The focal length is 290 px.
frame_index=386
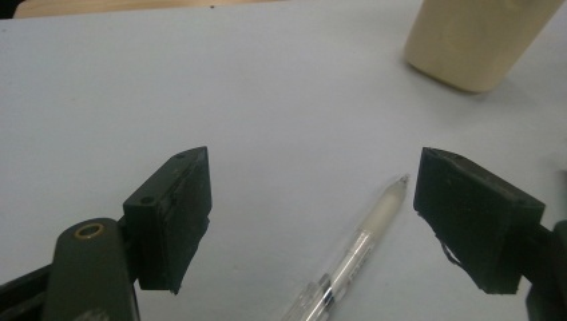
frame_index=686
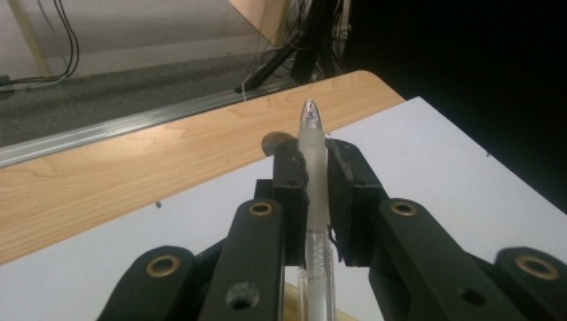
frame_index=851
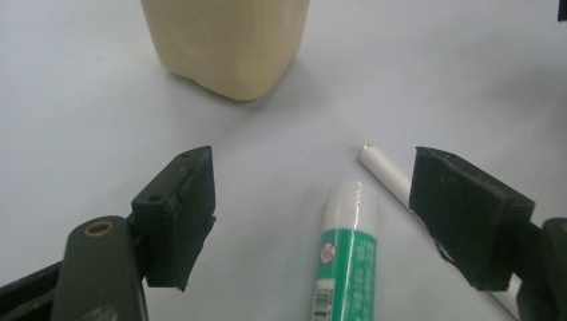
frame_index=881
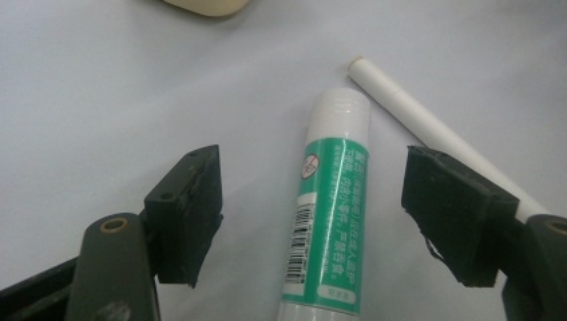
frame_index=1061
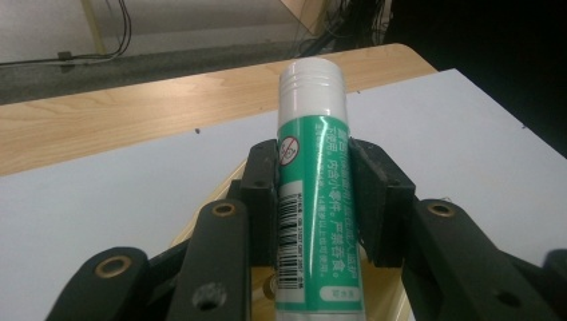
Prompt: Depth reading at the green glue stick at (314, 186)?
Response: 3.4 in

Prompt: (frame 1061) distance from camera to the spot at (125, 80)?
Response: 48.4 in

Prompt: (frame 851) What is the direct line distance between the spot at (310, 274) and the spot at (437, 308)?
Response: 2.5 in

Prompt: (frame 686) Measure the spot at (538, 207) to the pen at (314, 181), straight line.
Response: 15.5 in

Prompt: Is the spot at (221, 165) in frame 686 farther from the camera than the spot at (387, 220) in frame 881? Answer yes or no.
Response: yes

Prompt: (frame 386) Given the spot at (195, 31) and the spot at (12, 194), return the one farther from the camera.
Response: the spot at (195, 31)

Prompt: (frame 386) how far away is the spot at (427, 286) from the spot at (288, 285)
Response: 2.7 in

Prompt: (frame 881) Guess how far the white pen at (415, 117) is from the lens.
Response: 5.3 in

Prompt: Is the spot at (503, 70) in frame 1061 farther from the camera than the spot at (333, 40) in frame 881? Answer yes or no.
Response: yes

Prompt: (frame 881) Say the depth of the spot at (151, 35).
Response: 6.2 in

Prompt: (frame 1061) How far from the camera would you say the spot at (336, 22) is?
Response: 53.7 in

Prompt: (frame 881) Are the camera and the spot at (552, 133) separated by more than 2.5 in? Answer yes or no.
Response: yes

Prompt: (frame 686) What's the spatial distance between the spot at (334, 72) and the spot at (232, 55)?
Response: 23.0 in

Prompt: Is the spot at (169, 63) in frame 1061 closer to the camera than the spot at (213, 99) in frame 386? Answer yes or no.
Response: no

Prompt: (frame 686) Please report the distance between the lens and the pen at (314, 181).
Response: 3.9 in

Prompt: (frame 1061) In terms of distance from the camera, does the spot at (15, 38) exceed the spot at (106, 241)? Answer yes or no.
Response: yes

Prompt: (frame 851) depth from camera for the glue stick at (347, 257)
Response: 4.8 in

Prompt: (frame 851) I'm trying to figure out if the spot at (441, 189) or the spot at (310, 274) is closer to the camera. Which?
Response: the spot at (441, 189)

